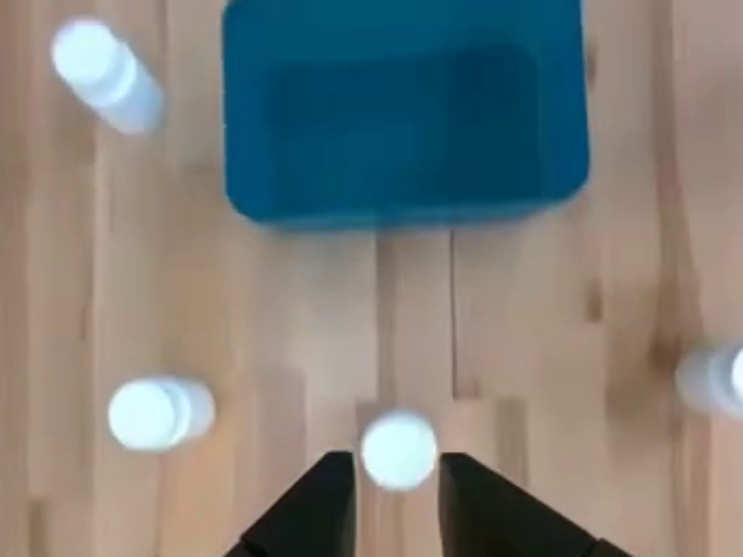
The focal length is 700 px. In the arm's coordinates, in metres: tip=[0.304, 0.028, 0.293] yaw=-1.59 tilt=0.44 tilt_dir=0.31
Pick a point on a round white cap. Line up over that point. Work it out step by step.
Round white cap: pixel (398, 440)
Going straight down, the gripper lands at: (441, 432)
Gap right in the picture ~ -0.020 m
Gap up in the picture ~ -0.001 m
Picture right, in the arm's axes = (cos(yaw), sin(yaw)) = (cos(-1.59), sin(-1.59)) = (-0.019, -1.000)
Picture up, in the arm's axes = (-sin(yaw), cos(yaw)) = (1.000, -0.019)
Move = gap right * picture right + gap up * picture up = -0.020 * (-0.019, -1.000) + (-0.001) * (1.000, -0.019) = (-0.001, 0.020) m
Goal = tip + move = (0.304, 0.028) + (-0.001, 0.020) = (0.303, 0.048) m
Distance to move = sqrt((-0.001)**2 + 0.020**2) = 0.02002 m
Lined up to begin with (within 0.02 m)? 0.02002 >= 0.02, so no
